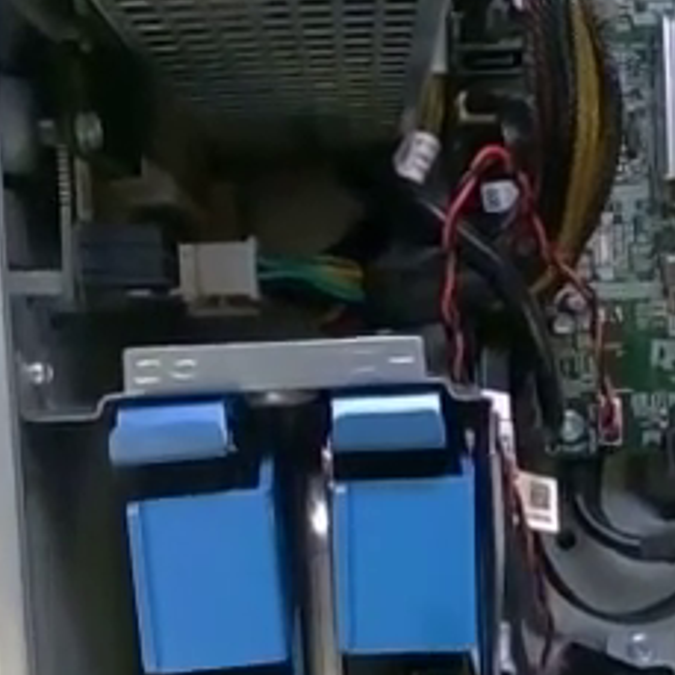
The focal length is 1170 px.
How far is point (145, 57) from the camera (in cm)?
20.2
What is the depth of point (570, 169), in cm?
24.6
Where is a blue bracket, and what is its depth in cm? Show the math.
Position in the image: (402, 526)
Edge pixels: (401, 396), (410, 653)
Apparent size = √((410 − 401)² + (653 − 396)²) = 257 px
Actual size ≈ 3.9 cm
Depth = focal length × actual size / apparent size = 1170 × 3.9 / 257 = 17.8 cm
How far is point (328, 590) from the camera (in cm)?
18.0
